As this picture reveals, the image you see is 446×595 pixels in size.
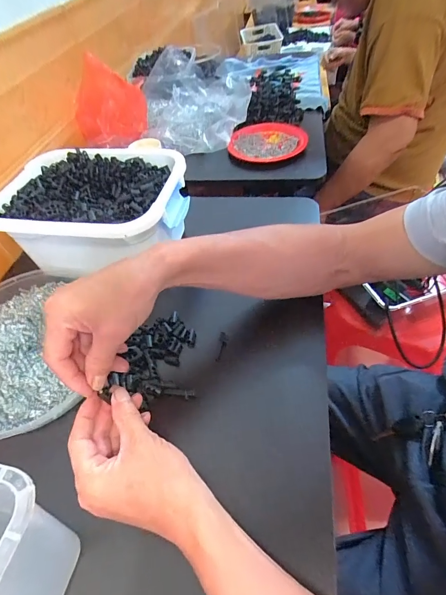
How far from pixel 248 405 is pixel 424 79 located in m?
0.70

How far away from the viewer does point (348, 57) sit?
1.49m

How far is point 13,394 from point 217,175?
506 mm

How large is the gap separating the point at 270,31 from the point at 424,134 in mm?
1698

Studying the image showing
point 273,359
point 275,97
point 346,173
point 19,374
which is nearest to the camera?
point 19,374

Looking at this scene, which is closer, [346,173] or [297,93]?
[346,173]

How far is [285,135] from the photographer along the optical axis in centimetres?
73.0

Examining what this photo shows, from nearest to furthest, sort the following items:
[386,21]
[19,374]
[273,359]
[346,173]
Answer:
1. [19,374]
2. [273,359]
3. [386,21]
4. [346,173]

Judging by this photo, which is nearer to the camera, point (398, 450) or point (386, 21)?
point (398, 450)

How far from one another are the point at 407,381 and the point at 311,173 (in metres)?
0.41

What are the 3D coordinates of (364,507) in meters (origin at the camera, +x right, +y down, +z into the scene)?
(0.374, 0.553, 0.854)

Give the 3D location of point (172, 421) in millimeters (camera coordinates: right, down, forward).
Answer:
(-63, 156, 408)

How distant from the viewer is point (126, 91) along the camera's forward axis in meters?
0.64

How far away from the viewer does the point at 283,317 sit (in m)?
0.44

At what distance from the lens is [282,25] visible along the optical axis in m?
2.11

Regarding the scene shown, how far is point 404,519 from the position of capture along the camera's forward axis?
1.355ft

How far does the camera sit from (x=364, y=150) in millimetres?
711

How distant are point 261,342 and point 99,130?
0.57 m

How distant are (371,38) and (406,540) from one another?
828 millimetres

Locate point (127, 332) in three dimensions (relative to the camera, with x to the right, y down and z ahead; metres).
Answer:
(-0.080, 0.029, 0.271)

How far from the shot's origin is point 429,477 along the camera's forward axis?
0.42m

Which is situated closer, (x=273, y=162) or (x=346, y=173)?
(x=273, y=162)

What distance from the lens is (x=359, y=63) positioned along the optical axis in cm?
68.6
